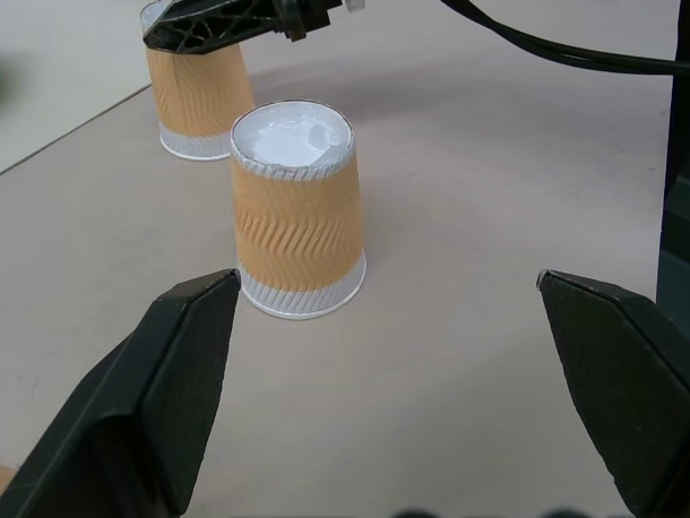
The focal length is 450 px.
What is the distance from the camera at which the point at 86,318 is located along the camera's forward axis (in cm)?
22.9

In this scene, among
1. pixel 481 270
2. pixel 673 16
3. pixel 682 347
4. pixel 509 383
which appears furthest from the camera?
pixel 673 16

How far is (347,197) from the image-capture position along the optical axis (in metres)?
0.20

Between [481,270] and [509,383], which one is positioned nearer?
[509,383]

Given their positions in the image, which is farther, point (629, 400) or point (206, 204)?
point (206, 204)

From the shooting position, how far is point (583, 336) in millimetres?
85

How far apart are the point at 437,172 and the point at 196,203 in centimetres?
16.2

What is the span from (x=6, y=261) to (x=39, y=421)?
0.350 feet

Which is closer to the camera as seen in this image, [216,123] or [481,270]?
[481,270]

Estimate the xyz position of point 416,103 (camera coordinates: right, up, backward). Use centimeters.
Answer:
(6.0, 12.9, -36.7)

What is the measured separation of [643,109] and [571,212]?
0.562 feet

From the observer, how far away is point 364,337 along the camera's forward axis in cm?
22.4

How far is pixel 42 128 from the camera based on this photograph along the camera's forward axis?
335 millimetres

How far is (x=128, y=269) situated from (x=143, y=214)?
4.4cm

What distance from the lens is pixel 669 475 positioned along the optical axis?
0.206 feet

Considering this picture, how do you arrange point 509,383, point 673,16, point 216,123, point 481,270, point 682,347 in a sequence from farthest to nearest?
point 673,16, point 216,123, point 481,270, point 509,383, point 682,347

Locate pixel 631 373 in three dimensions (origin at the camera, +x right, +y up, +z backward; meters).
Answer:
(0.046, -0.018, -0.070)

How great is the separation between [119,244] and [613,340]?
0.848 feet

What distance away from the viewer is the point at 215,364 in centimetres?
8.6

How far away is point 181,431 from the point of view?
2.73 inches

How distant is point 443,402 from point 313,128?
0.440ft

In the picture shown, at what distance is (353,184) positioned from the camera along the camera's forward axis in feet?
0.66

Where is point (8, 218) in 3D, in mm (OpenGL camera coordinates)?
(-206, 25, -274)
